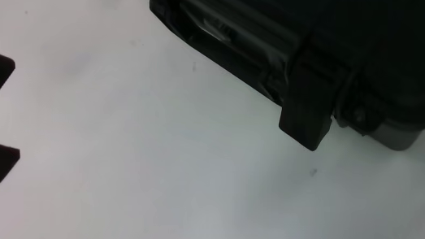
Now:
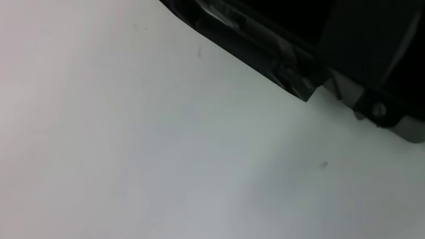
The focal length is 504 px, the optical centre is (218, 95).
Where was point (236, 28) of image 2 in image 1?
[227, 42]
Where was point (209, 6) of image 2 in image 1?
[202, 22]
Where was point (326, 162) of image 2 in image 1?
[315, 170]
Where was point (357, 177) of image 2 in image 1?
[345, 183]
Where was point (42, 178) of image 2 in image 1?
[41, 188]
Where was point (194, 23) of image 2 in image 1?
[188, 38]
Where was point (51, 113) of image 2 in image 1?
[50, 125]
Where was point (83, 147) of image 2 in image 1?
[81, 158]
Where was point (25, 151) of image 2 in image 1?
[25, 163]
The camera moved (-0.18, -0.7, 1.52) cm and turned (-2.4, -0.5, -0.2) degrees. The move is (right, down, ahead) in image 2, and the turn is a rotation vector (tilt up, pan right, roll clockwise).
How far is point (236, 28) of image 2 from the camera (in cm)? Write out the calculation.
Same point in image 1: (227, 42)
Lens distortion: small
Corrected for the turn = (227, 42) rotated by (2.4, 0.5, 0.2) degrees = (232, 21)
Disparity in y = 21 - 28 = -7 px, too small to triangulate
Depth by eye ≈ 30.5 cm
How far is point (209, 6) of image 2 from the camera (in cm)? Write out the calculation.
Same point in image 1: (202, 22)
Lens distortion: small
Corrected for the turn = (202, 22) rotated by (2.4, 0.5, 0.2) degrees = (207, 0)
Disparity in y = 0 - 6 = -6 px, too small to triangulate
Depth by eye ≈ 30.5 cm
